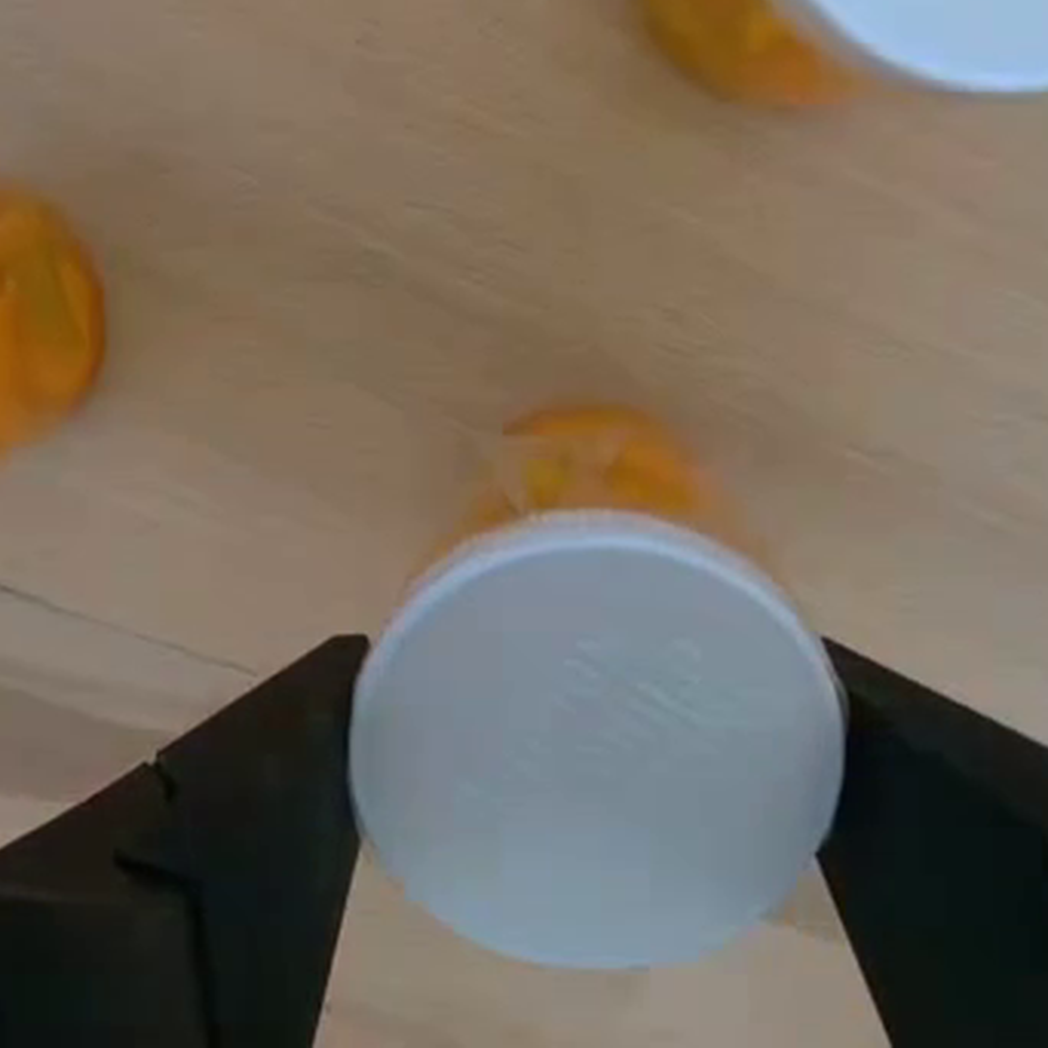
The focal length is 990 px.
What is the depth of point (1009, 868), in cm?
6.7
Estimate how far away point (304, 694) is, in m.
0.088
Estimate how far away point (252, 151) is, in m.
0.139
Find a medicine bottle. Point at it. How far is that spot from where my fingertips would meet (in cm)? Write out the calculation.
Where the fingertips would meet: pixel (593, 673), depth ~ 10.9 cm
Medicine bottle: pixel (592, 733), depth ~ 8.8 cm
Forward = object depth - fingertip depth = 8.8 - 10.9 = -2.1 cm
Right of the fingertips ~ -0.2 cm
Down from the fingertips ~ 0.2 cm
Total distance = sqrt(forward**2 + right**2 + down**2) = sqrt((-2.1)**2 + (-0.2)**2 + 0.2**2) = 2.1 cm
